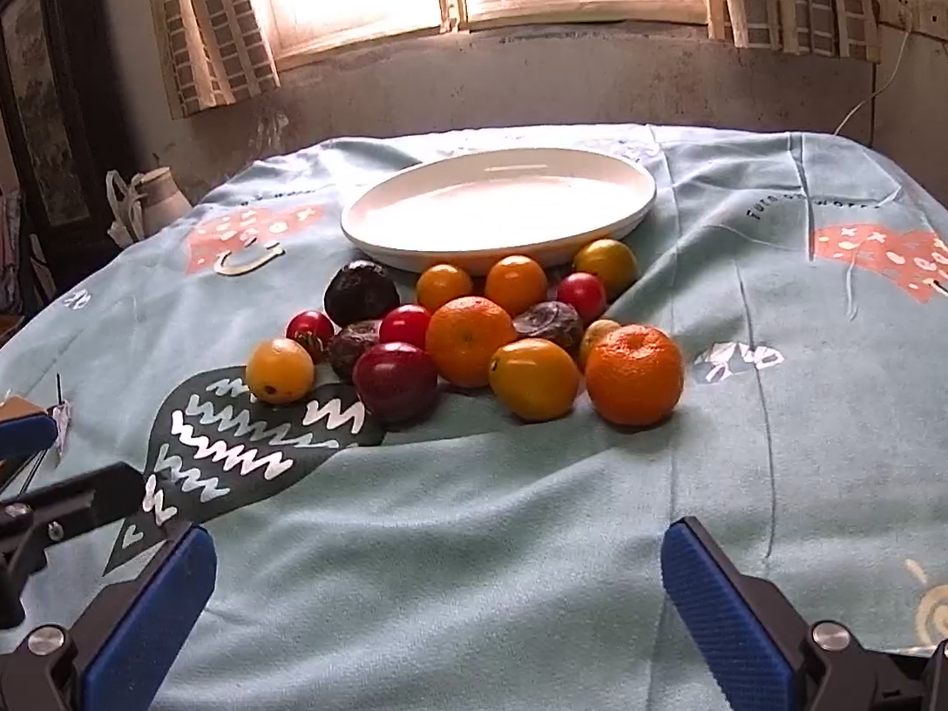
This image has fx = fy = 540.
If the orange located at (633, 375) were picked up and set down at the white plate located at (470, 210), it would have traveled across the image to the left.
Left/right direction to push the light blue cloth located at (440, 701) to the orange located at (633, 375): right.
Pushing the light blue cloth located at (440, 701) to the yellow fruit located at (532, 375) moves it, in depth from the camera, farther
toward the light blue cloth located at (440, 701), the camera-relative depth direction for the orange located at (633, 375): closer
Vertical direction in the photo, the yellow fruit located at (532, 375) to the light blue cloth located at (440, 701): down.
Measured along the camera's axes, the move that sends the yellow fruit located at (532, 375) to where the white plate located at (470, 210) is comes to 2 cm left, 15 cm up and 22 cm forward.
